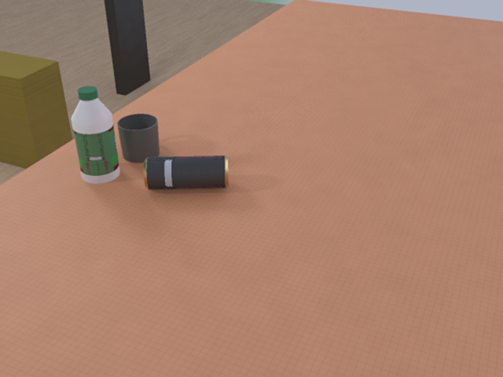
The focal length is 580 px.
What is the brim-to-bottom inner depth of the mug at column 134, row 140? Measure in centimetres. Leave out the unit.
6

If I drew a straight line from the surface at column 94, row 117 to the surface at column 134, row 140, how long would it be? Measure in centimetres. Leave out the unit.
10

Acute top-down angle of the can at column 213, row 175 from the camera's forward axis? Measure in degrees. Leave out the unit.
88

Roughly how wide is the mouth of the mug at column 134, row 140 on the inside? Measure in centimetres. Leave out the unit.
7

